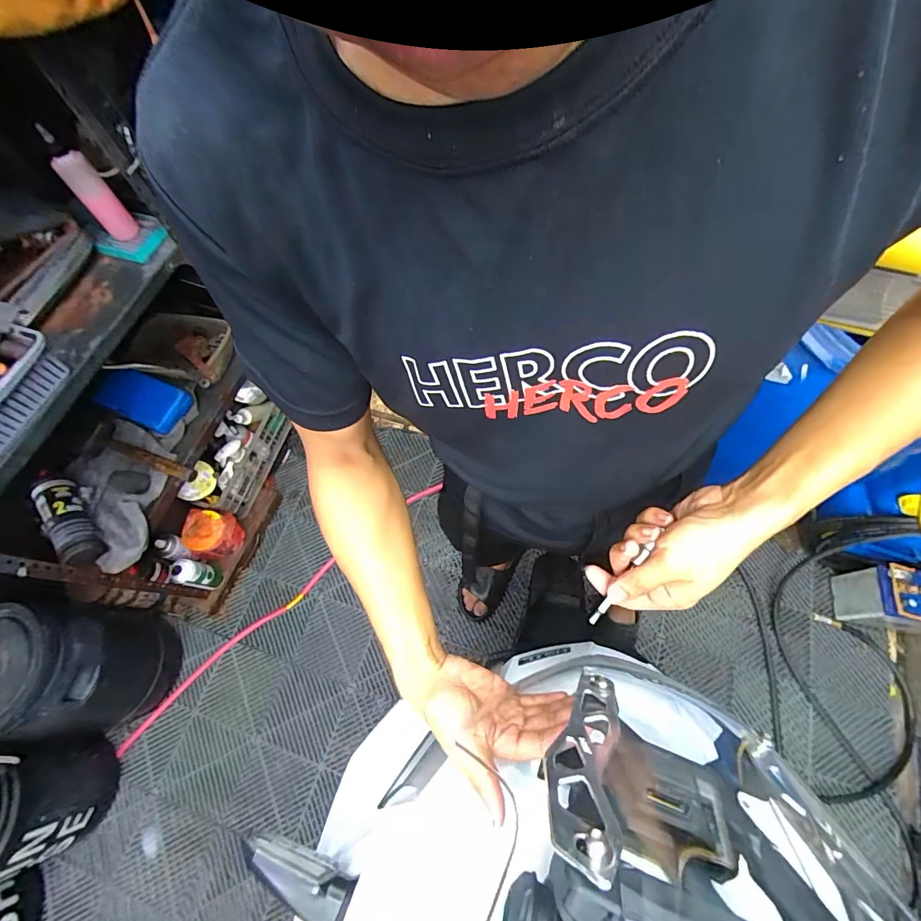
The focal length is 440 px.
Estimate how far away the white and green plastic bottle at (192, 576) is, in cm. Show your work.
Opposite edges: (168, 569), (222, 577)
Real size ≈ 15.6 cm
Size in pixels = sqrt((222 - 168)^2 + (577 - 569)^2) = 55 px
Distance = focal length * real size / size in pixels = 440 * 15.6 / 55 = 124.8 cm
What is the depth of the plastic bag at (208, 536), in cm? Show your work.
Opposite edges: (179, 534), (245, 533)
Real size ≈ 19.7 cm
Size in pixels = sqrt((245 - 179)^2 + (534 - 533)^2) = 66 px
Distance = focal length * real size / size in pixels = 440 * 19.7 / 66 = 131.3 cm
